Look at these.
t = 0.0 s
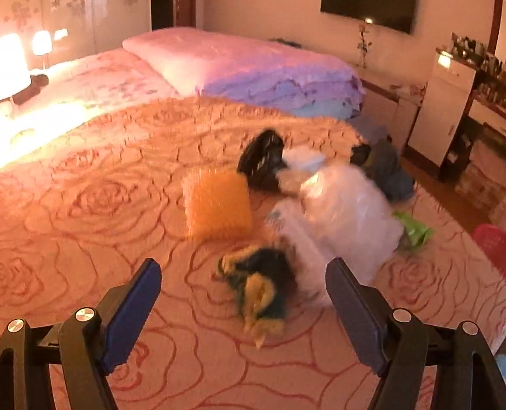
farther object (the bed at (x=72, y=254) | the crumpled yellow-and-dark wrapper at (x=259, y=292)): the bed
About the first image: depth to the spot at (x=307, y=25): 216.9cm
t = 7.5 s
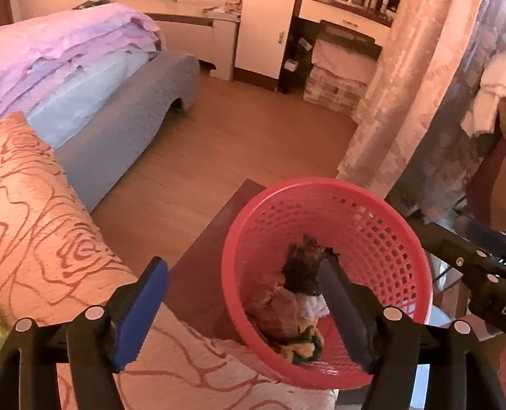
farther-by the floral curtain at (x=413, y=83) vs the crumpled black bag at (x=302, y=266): 22.3cm
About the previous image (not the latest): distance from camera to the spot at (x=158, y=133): 35.3cm
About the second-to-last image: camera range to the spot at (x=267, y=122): 41.5cm
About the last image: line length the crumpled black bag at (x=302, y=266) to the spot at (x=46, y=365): 28.7cm
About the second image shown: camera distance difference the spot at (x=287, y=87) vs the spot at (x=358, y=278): 116.0cm
